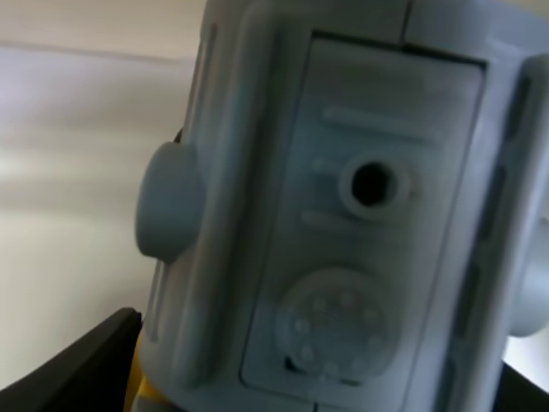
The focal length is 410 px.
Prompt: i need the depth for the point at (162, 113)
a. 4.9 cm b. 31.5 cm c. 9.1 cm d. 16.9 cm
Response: d. 16.9 cm

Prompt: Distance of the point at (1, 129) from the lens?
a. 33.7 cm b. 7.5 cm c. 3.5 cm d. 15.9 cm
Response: d. 15.9 cm

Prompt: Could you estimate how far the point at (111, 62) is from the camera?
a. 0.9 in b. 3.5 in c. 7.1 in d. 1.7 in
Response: c. 7.1 in

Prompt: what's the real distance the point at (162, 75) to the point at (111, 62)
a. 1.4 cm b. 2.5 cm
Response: b. 2.5 cm

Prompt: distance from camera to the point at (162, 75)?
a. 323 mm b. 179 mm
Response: b. 179 mm

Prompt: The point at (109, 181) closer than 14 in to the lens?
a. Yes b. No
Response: a. Yes

